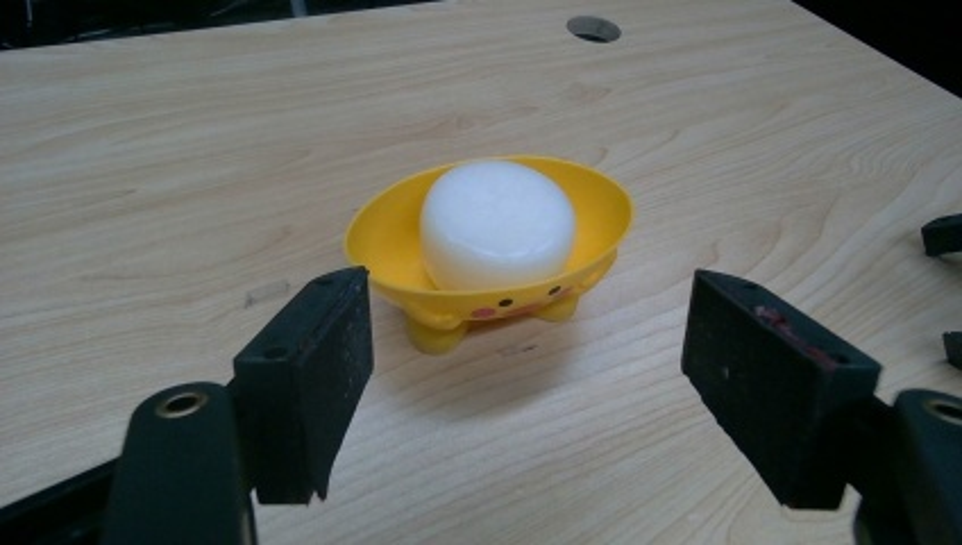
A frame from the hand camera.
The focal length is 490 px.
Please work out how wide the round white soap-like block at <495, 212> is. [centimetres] 6.3 cm.
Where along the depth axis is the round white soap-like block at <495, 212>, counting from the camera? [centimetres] 19.7 cm.
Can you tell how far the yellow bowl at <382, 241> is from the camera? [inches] 8.4 in.
